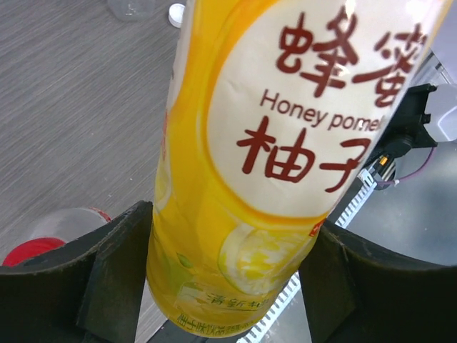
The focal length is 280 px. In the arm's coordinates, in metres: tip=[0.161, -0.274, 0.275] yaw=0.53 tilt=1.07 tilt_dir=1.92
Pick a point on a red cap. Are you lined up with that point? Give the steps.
Red cap: at (36, 246)
Going straight down, the gripper lands at: (222, 207)
Error right in the image ≈ -0.093 m
Error up in the image ≈ -0.021 m
Image right, in the arm's axes = (cos(yaw), sin(yaw)) = (cos(0.53), sin(0.53)) = (0.863, 0.506)
Image up, in the arm's axes = (-sin(yaw), cos(yaw)) = (-0.506, 0.863)
Move = error right * image right + error up * image up = -0.093 * (0.863, 0.506) + (-0.021) * (-0.506, 0.863) = (-0.070, -0.065) m
Goal = tip + move = (0.161, -0.274) + (-0.070, -0.065) = (0.091, -0.339) m
Distance to move = sqrt((-0.070)^2 + (-0.065)^2) = 0.096 m
Lined up (within 0.02 m)? 0.096 >= 0.02, so no
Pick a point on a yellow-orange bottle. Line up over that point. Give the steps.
Yellow-orange bottle: at (288, 87)
Going straight down, the gripper lands at: (222, 207)
Error right in the image ≈ -0.015 m, ignoring height (the point only appears right of the landing spot because of the viewpoint)
Error up in the image ≈ 0.024 m
Image right, in the arm's axes = (cos(yaw), sin(yaw)) = (cos(0.53), sin(0.53)) = (0.863, 0.506)
Image up, in the arm's axes = (-sin(yaw), cos(yaw)) = (-0.506, 0.863)
Move = error right * image right + error up * image up = -0.015 * (0.863, 0.506) + 0.024 * (-0.506, 0.863) = (-0.025, 0.013) m
Goal = tip + move = (0.161, -0.274) + (-0.025, 0.013) = (0.136, -0.261) m
Distance to move = sqrt((-0.025)^2 + 0.013^2) = 0.028 m
Lined up before moving (within 0.02 m)? 0.028 >= 0.02, so no
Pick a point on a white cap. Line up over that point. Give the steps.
White cap: at (175, 12)
Going straight down, the gripper lands at: (222, 207)
Error right in the image ≈ 0.001 m
Error up in the image ≈ 0.298 m
Image right, in the arm's axes = (cos(yaw), sin(yaw)) = (cos(0.53), sin(0.53)) = (0.863, 0.506)
Image up, in the arm's axes = (-sin(yaw), cos(yaw)) = (-0.506, 0.863)
Move = error right * image right + error up * image up = 0.001 * (0.863, 0.506) + 0.298 * (-0.506, 0.863) = (-0.150, 0.258) m
Goal = tip + move = (0.161, -0.274) + (-0.150, 0.258) = (0.011, -0.016) m
Distance to move = sqrt((-0.150)^2 + 0.258^2) = 0.298 m
Lined up before moving (within 0.02 m)? 0.298 >= 0.02, so no
